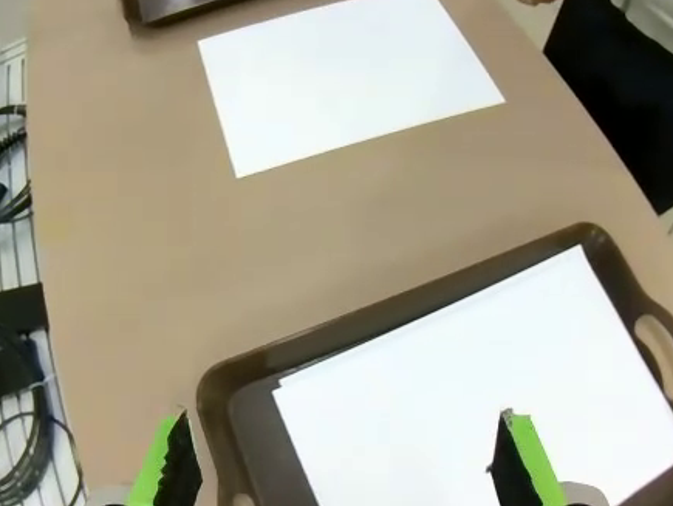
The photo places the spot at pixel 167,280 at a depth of 0.50 m.
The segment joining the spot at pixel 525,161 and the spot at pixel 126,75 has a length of 0.46 m.
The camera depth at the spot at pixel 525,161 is 0.54 m.
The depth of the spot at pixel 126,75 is 0.61 m.
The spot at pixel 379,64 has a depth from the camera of 0.60 m.
